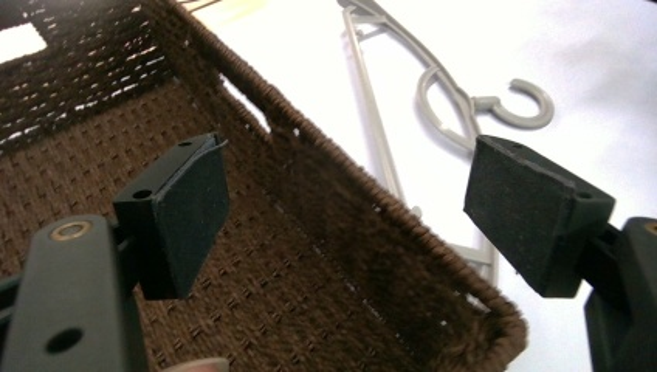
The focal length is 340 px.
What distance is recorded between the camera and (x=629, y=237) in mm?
66

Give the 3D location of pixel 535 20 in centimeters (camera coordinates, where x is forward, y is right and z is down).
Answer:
(41.8, 25.9, -20.7)

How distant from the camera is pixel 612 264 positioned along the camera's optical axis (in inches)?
2.68

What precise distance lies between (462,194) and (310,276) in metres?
0.140

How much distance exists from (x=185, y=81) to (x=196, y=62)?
0.081m

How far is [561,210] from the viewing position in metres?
0.073

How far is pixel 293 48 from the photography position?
15.16 inches

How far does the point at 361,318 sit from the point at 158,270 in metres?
0.167

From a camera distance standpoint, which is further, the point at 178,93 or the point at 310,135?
the point at 178,93

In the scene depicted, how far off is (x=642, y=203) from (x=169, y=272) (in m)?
0.348

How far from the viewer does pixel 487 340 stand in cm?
11.1

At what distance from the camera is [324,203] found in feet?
0.617

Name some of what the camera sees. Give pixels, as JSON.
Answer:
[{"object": "hanger", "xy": [433, 86]}]

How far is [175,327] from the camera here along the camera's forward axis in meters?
0.213

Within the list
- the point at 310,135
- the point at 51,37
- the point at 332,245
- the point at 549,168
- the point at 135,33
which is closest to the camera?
the point at 549,168

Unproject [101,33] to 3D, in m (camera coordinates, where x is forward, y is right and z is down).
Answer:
(0.306, -0.209, -0.141)

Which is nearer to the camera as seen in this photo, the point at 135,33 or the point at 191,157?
the point at 191,157

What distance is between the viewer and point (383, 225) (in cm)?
14.4
